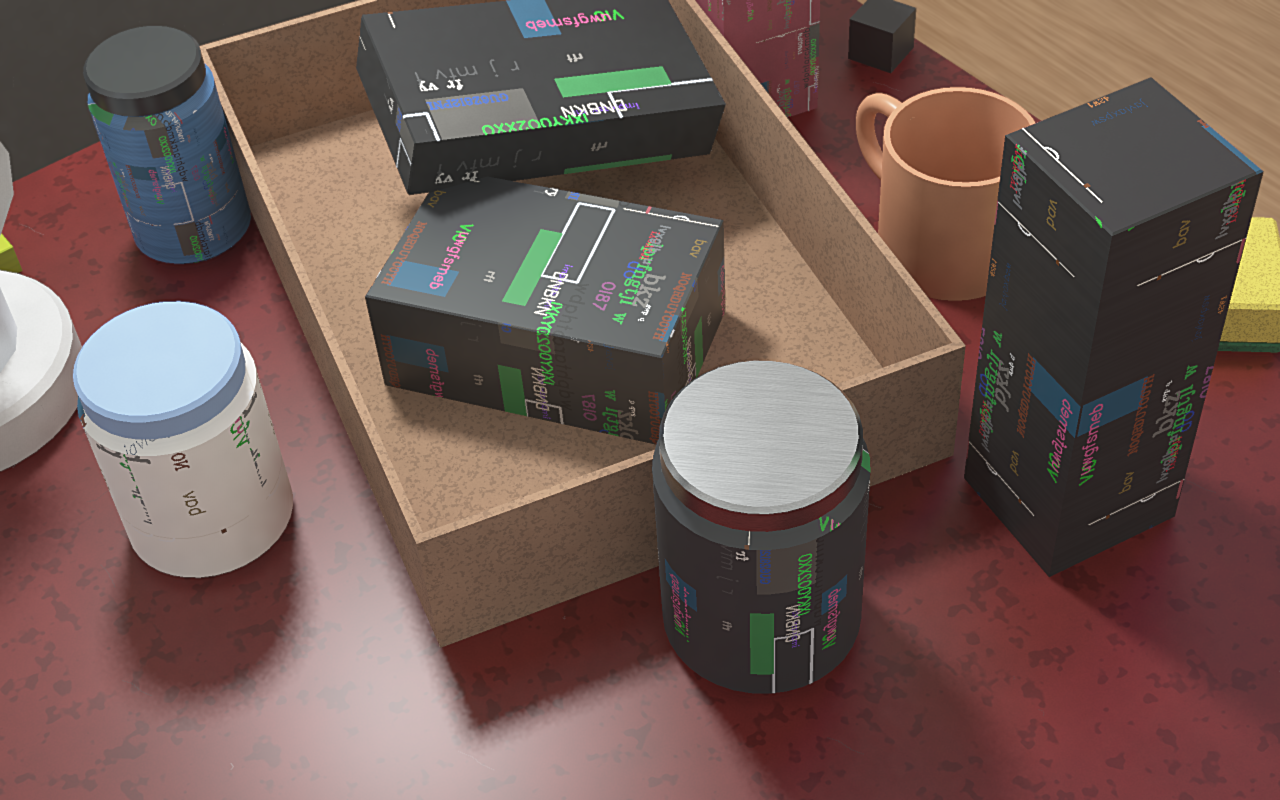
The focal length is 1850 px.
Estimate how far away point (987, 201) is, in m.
0.904
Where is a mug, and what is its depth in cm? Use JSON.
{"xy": [934, 209], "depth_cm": 91.1}
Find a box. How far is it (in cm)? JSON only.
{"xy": [1103, 318], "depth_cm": 71.1}
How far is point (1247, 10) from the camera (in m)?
2.185
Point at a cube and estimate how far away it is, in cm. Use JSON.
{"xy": [882, 34], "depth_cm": 106.5}
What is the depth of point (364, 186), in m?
1.033
